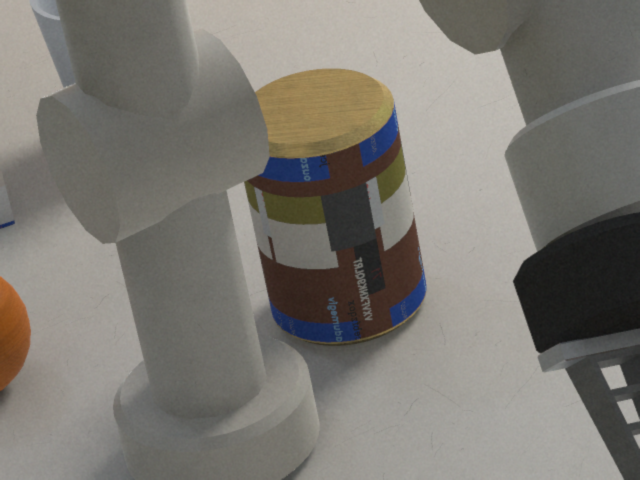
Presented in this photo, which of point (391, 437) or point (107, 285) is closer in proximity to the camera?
point (391, 437)

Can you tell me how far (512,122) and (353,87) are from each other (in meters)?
0.187

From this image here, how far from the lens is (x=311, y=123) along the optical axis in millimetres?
1308

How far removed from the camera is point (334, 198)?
1305 mm

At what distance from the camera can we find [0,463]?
131.9 cm

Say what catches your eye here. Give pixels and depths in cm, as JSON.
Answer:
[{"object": "can", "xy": [335, 209], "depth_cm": 130.8}]

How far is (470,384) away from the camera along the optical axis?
1310mm

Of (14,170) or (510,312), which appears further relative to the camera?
(14,170)

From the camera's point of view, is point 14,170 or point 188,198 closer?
point 188,198

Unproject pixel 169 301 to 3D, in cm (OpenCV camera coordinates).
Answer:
(-6.3, 2.6, 123.0)

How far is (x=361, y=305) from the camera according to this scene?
133.7cm

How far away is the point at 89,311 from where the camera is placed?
141.3 cm

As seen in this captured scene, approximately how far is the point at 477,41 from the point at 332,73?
0.374 metres

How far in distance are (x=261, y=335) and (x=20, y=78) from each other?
37.2 cm

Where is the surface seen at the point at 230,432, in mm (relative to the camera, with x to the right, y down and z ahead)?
(-38, 82, 1250)

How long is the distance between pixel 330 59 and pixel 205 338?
14.77 inches

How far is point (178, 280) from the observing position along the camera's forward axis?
122.4cm

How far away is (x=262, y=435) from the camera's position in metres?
1.252
